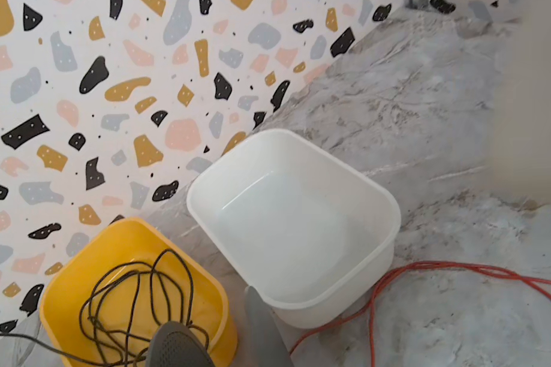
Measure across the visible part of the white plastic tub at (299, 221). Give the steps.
Actual size ≈ 17.1 cm
Edge pixels: (239, 274), (352, 168)
Size in pixels = √((352 - 239)² + (274 - 168)²) = 155 px
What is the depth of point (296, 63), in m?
0.683
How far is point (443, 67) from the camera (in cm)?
58.3
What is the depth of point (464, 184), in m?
0.450
